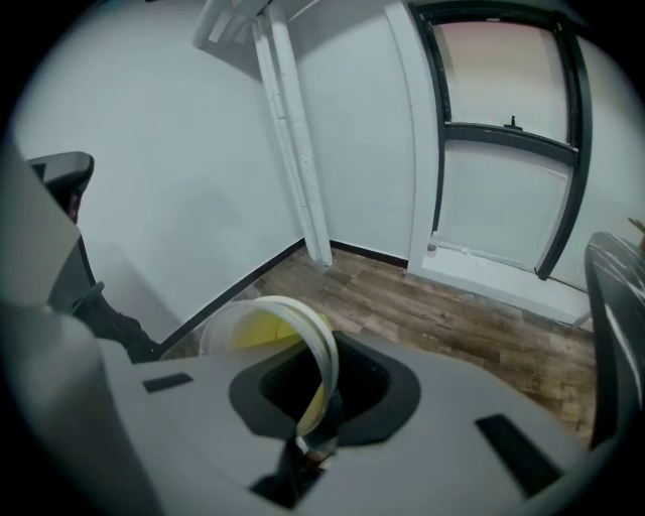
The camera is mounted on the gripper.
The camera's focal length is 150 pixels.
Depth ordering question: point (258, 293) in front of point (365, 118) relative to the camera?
nope
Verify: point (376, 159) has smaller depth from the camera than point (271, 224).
yep
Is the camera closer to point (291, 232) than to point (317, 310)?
nope
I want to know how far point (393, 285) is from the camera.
93.0 cm
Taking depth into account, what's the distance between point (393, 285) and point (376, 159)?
76.8 cm
